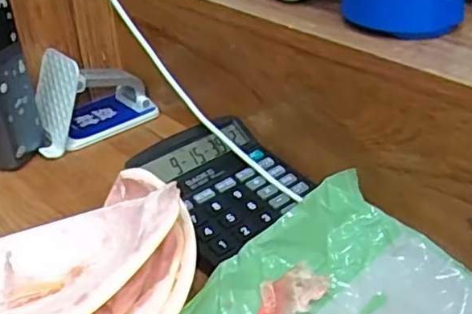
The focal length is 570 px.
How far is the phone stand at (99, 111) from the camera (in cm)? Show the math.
Endpoints: (36, 107), (158, 108)
Actual size ≈ 12.3 cm
Size in pixels = √((158 − 36)² + (108 − 107)²) = 122 px
Depth = focal length × actual size ÷ size in pixels = 570 × 12.3 ÷ 122 = 57.5 cm
